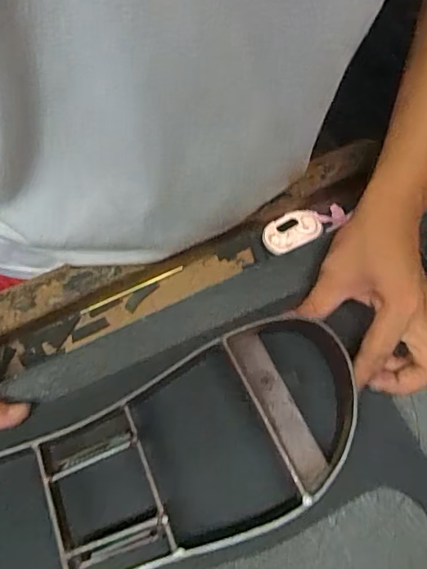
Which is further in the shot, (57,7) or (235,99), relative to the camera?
(235,99)

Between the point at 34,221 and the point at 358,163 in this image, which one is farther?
the point at 358,163

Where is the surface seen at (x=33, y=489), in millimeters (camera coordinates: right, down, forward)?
(-128, 145, 333)

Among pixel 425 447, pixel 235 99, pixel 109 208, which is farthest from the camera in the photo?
pixel 425 447

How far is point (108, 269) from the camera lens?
421mm

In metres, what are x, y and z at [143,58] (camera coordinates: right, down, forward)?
(-0.032, -0.103, 0.208)

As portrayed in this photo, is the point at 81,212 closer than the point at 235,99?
No

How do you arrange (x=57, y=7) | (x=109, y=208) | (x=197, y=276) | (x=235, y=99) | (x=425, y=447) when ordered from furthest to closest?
(x=197, y=276), (x=425, y=447), (x=109, y=208), (x=235, y=99), (x=57, y=7)

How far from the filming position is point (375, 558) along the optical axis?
0.326 metres

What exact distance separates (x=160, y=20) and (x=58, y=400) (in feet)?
0.885

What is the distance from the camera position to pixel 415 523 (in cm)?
33.0

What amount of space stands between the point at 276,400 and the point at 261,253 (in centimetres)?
18.3

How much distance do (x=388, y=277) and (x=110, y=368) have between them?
0.721 ft

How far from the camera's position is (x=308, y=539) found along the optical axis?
33.0cm

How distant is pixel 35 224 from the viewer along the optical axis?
33.4 cm

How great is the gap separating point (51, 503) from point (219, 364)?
0.144m

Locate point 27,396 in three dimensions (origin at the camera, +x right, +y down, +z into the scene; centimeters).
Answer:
(-14.0, 8.4, 34.8)

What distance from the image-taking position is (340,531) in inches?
13.09

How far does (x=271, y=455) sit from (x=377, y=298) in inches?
5.25

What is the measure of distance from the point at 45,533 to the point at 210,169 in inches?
10.67

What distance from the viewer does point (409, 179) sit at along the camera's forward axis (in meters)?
0.361

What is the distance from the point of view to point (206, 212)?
362 millimetres

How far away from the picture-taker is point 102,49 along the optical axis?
8.03 inches
